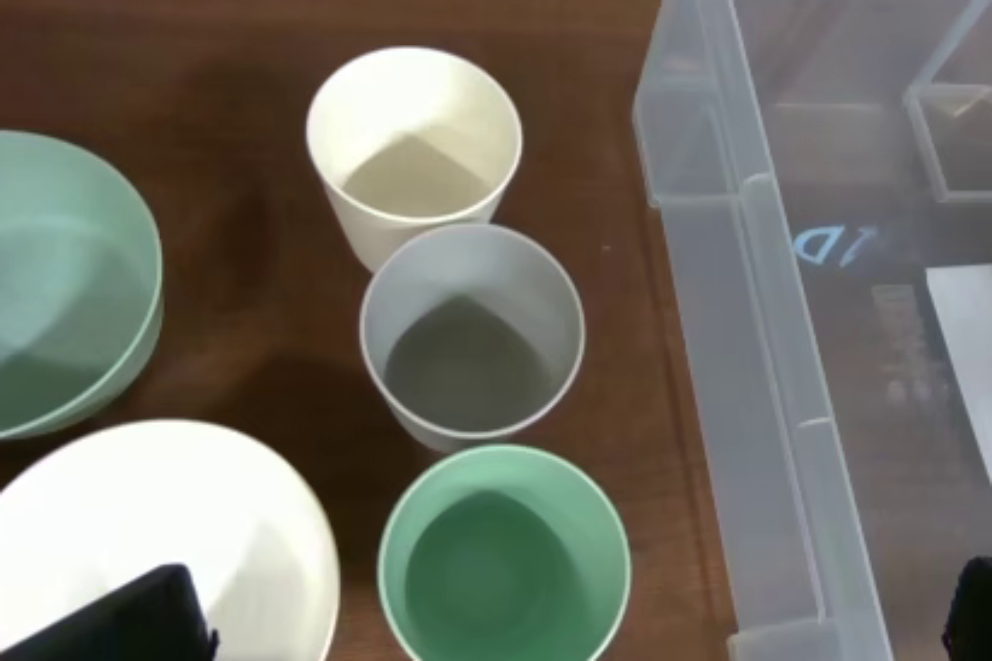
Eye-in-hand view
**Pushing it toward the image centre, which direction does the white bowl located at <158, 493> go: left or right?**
right

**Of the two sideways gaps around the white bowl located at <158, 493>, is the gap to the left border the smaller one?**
yes

